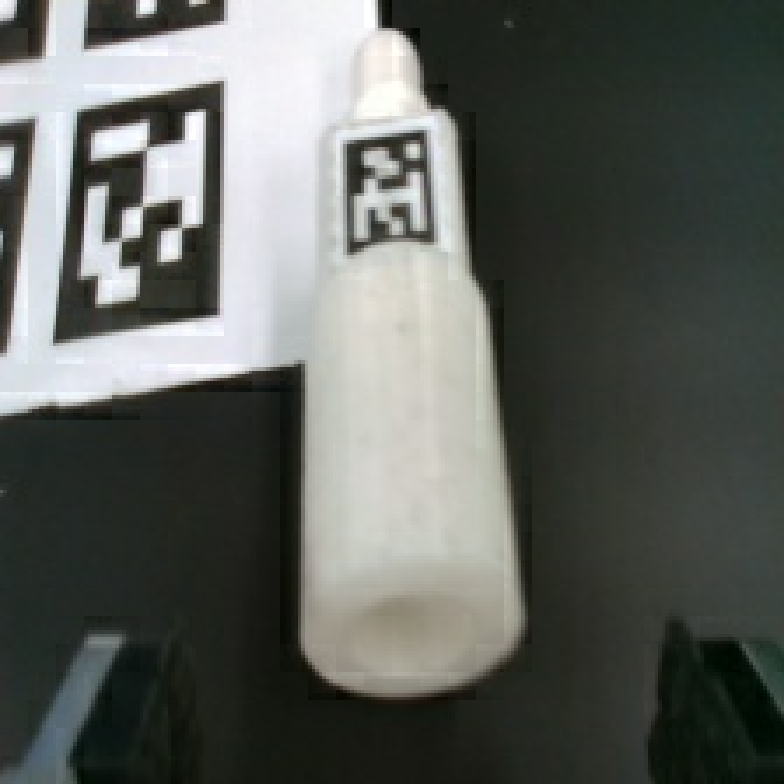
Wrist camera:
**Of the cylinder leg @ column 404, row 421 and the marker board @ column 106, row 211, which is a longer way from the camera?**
the marker board

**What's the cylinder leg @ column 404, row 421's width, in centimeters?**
roughly 3.9 centimeters

